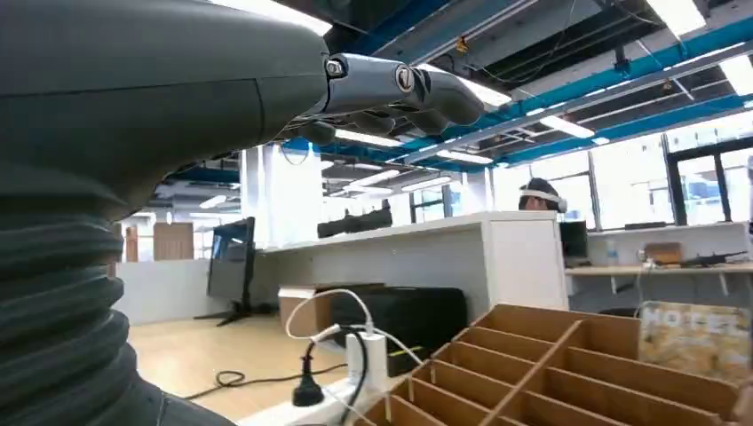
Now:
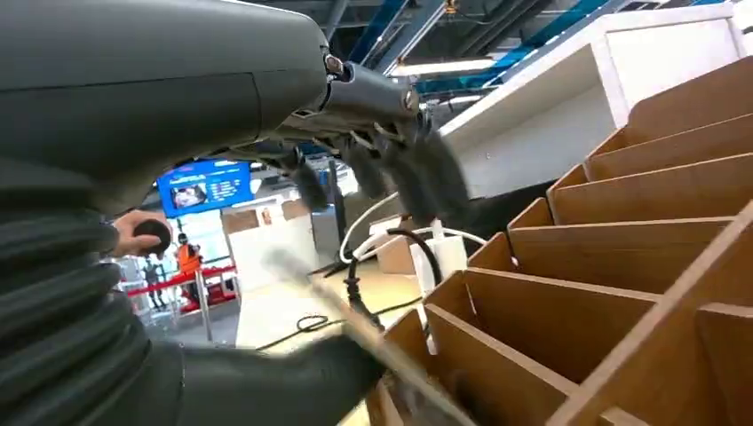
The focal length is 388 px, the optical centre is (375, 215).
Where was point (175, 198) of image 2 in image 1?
hidden
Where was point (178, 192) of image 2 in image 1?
hidden
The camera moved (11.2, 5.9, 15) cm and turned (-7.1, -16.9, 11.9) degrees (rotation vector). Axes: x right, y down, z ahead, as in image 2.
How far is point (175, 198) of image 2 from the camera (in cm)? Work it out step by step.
Same point in image 1: hidden, so can't triangulate
Depth ≈ 556.0 cm
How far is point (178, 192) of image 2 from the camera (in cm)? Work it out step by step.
Same point in image 1: hidden, so can't triangulate
Depth ≈ 557.0 cm
